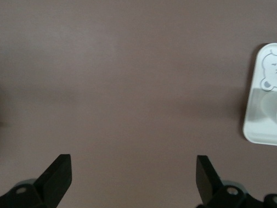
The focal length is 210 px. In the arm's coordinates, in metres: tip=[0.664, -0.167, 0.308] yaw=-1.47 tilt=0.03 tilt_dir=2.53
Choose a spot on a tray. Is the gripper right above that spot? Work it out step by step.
Tray: at (260, 128)
Where the gripper would land: (145, 98)
Offset right in the image ≈ 0.255 m
Offset up in the image ≈ -0.071 m
Image right, in the arm's axes = (cos(yaw), sin(yaw)) = (cos(-1.47), sin(-1.47)) = (0.101, -0.995)
Image up, in the arm's axes = (-sin(yaw), cos(yaw)) = (0.995, 0.101)
Move = offset right · image right + offset up · image up = 0.255 · (0.101, -0.995) + (-0.071) · (0.995, 0.101) = (-0.045, -0.261) m
New position = tip + move = (0.664, -0.167) + (-0.045, -0.261) = (0.619, -0.428) m
Distance to move = √((-0.045)² + (-0.261)²) = 0.265 m
Lined up (within 0.02 m)? 0.265 ≥ 0.02, so no
